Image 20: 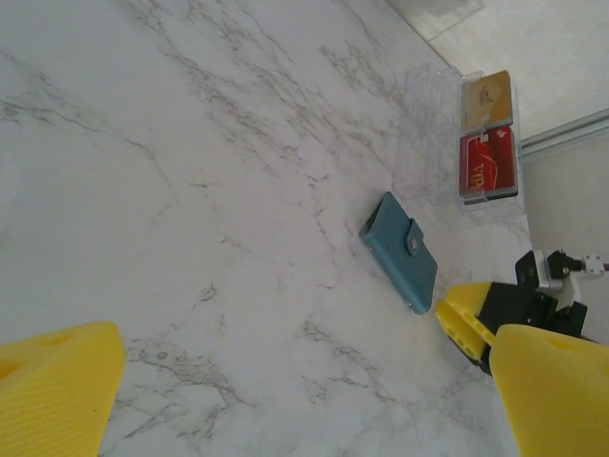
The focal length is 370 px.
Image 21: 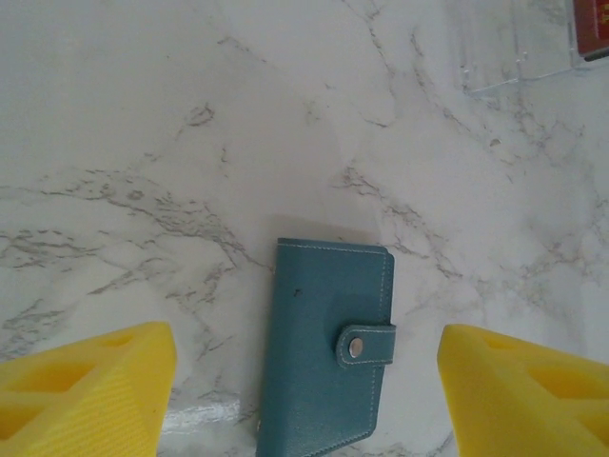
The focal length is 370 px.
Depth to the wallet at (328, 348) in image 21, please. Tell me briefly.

Approximately 18.1 centimeters.

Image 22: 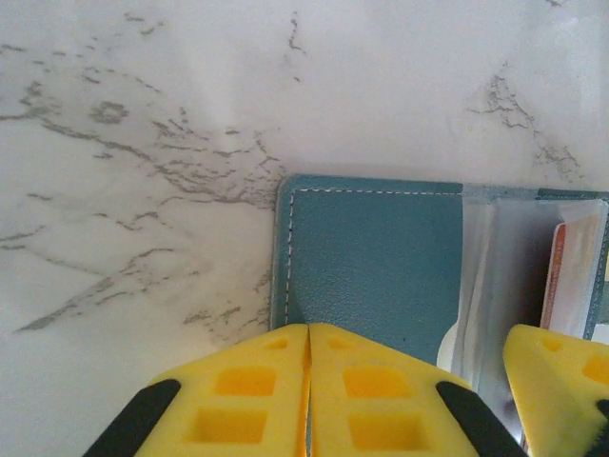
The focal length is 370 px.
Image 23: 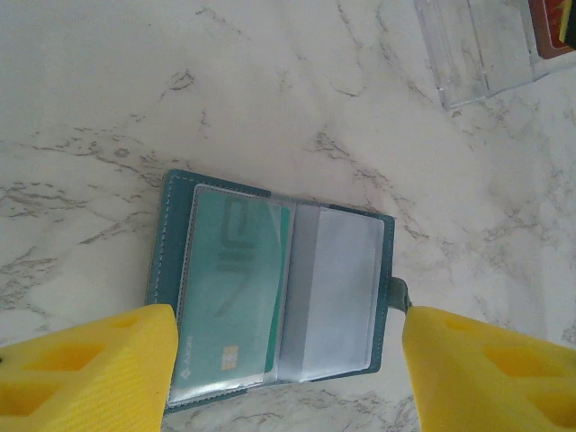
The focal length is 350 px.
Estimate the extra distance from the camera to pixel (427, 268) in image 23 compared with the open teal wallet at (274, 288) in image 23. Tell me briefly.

My estimate is 9.2 centimeters.

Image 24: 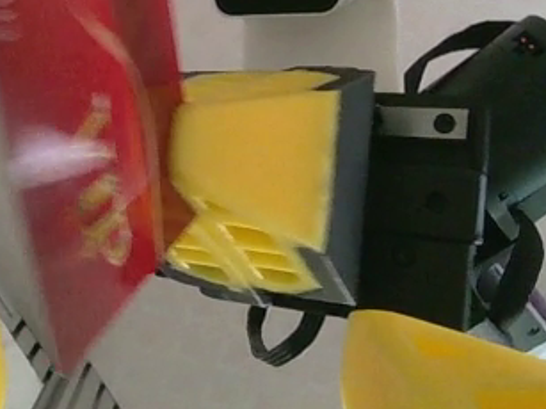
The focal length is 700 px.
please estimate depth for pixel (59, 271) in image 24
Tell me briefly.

It's roughly 9.9 centimeters from the lens.

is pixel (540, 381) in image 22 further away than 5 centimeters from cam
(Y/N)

Y

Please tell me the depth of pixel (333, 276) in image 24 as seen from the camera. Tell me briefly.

Depth: 15.7 centimeters.

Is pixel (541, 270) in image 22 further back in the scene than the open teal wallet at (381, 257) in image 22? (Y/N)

Y

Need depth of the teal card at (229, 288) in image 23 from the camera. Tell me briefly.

16.2 centimeters or so.

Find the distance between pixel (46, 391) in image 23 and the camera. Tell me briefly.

Somewhere near 5.8 centimeters.

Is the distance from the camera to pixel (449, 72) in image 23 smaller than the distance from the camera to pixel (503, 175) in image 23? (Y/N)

Y

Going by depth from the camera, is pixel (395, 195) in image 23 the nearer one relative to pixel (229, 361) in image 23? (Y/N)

N

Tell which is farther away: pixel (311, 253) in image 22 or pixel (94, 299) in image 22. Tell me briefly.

That's pixel (311, 253) in image 22.

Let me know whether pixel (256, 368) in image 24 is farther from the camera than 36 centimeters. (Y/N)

Y

